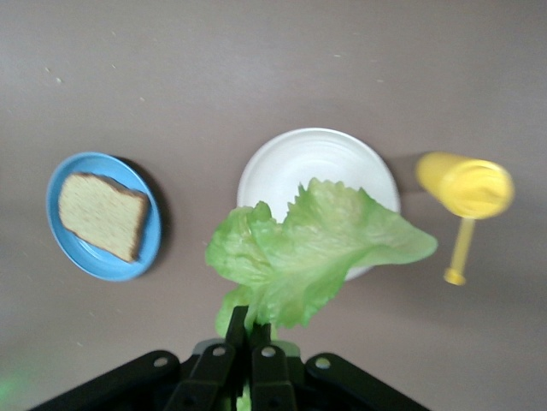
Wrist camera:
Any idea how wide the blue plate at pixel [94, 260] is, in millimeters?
207mm

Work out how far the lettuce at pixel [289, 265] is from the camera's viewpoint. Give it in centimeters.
14.2cm

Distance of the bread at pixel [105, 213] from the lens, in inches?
19.4in

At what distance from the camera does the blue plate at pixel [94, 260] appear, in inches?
20.8in

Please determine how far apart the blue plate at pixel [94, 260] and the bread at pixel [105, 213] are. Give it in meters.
0.092m

